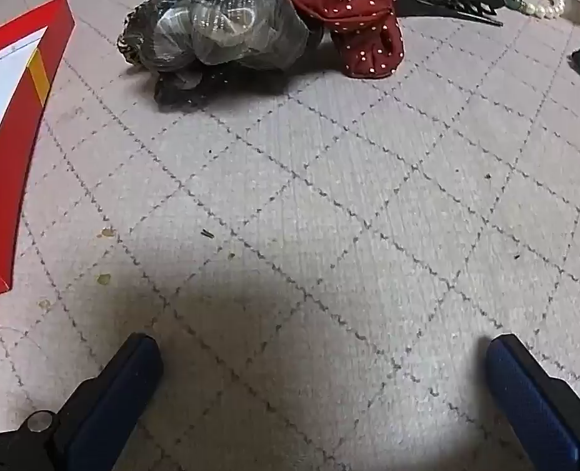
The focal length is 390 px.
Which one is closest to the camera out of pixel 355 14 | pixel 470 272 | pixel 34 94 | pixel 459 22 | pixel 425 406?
pixel 425 406

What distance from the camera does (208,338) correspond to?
0.115 m

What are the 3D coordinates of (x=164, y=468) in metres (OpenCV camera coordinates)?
(-0.038, 0.068, 0.094)

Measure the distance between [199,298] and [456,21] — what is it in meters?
0.244

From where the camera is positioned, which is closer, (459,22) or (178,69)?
(178,69)

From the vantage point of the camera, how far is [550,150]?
153 mm

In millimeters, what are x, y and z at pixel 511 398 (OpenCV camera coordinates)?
(58, 44, 84)

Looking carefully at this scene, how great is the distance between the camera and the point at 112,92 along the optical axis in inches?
7.42

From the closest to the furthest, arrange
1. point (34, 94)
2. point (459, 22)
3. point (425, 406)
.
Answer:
point (425, 406), point (34, 94), point (459, 22)

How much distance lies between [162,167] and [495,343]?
0.464 ft

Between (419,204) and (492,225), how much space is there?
0.100 feet

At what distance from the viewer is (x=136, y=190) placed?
149mm

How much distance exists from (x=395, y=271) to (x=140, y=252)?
9.0 cm

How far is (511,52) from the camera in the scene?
200 millimetres

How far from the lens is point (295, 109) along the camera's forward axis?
0.172 m

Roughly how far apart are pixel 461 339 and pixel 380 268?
1.42 inches

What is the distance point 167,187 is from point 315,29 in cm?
9.5

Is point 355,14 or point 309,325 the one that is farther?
point 355,14

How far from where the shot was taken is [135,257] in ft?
0.432

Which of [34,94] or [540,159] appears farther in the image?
[34,94]

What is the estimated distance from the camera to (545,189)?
0.141 metres

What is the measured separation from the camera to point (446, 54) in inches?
7.73

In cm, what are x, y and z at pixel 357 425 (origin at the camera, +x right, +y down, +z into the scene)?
(1.8, 5.4, 9.9)
